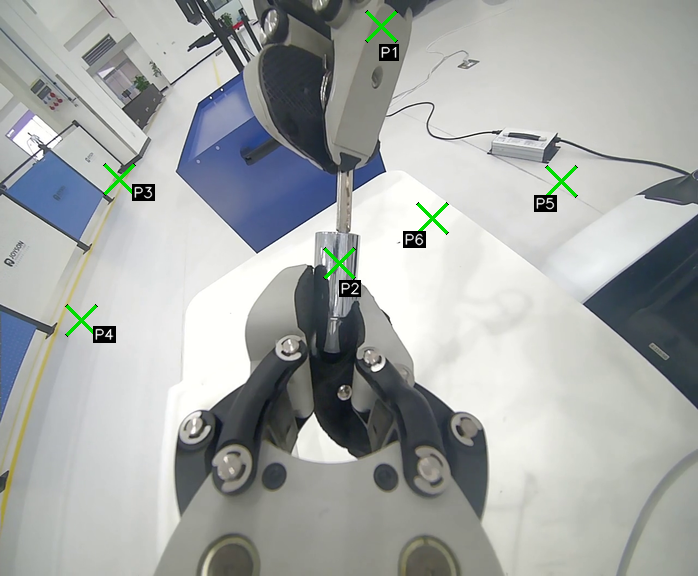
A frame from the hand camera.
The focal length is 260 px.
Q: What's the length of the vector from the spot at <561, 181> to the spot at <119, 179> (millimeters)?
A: 6487
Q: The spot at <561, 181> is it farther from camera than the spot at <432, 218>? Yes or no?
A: yes
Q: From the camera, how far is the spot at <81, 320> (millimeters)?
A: 2332
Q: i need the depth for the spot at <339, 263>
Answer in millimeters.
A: 115
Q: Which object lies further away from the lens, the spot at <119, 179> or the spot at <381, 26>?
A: spot at <119, 179>
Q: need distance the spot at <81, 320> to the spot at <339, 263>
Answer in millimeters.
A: 3268
